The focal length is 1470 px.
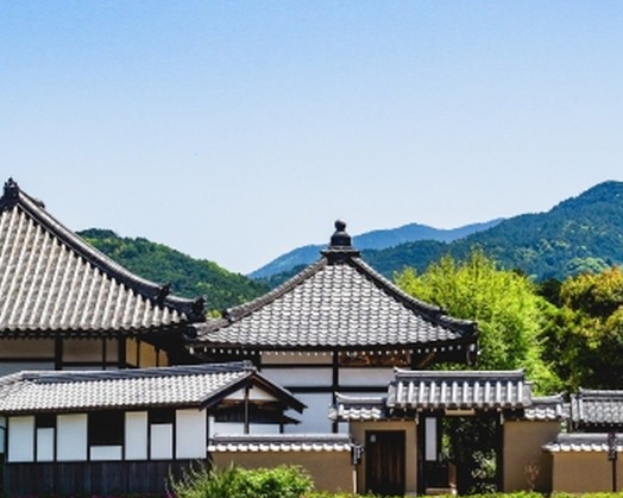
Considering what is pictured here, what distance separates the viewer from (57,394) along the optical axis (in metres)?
34.5

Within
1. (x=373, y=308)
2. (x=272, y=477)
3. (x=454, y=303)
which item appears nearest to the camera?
(x=272, y=477)

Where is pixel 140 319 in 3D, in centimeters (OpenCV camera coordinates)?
(-460, 189, 3954)

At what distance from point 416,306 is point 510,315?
22036 millimetres

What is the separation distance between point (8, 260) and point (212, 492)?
17350 mm

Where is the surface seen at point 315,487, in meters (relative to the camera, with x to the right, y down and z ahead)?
(0.09, 5.35, 32.82)

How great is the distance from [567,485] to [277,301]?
1062 centimetres

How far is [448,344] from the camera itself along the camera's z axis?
3807 cm

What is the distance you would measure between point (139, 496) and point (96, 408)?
2.29 m

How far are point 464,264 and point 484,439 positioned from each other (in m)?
23.8

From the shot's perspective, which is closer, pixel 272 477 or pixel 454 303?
pixel 272 477

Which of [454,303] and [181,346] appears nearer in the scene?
[181,346]

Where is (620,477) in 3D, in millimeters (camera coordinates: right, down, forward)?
(6958, 5150, 33074)

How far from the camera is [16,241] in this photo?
44.2m

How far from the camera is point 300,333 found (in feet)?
126

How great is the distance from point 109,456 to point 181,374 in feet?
8.25

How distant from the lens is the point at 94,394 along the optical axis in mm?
34234

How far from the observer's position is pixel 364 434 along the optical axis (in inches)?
1388

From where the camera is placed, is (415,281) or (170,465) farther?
(415,281)

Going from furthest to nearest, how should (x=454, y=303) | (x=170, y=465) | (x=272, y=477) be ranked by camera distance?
(x=454, y=303)
(x=170, y=465)
(x=272, y=477)

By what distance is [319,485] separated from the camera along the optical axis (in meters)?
32.9

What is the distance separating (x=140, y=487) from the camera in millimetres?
33329

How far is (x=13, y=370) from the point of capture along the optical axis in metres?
40.2
